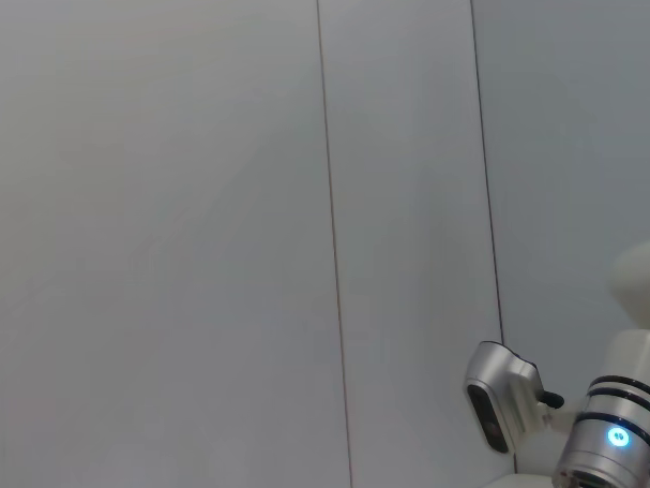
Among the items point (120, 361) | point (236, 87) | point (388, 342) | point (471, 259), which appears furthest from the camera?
point (471, 259)

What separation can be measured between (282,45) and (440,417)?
0.50 meters

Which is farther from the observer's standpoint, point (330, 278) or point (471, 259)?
point (471, 259)

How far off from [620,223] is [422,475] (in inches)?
16.96

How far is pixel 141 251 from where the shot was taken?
0.55 meters

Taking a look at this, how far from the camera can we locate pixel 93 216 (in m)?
0.53

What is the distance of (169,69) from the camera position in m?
0.59

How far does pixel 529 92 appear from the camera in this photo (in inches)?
38.35

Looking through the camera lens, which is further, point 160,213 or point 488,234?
point 488,234

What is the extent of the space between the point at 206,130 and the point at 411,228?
0.33 meters

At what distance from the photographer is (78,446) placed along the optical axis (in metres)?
0.50

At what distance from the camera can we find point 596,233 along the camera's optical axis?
91.6 centimetres

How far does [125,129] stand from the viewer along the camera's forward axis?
556 millimetres

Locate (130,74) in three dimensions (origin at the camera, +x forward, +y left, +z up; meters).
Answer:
(0.564, 0.167, 0.145)

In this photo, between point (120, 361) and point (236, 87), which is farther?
point (236, 87)

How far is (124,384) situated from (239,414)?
4.89 inches

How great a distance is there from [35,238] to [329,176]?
33.9cm

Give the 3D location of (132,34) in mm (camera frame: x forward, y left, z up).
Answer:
(569, 167, 181)

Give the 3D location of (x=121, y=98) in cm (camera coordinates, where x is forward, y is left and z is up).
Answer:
(55.6, 17.2, 12.4)

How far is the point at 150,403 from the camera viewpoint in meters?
0.55

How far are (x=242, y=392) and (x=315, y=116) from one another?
1.021 ft

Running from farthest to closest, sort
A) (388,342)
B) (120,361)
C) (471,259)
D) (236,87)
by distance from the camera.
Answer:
(471,259) → (388,342) → (236,87) → (120,361)

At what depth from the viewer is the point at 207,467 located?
0.58m
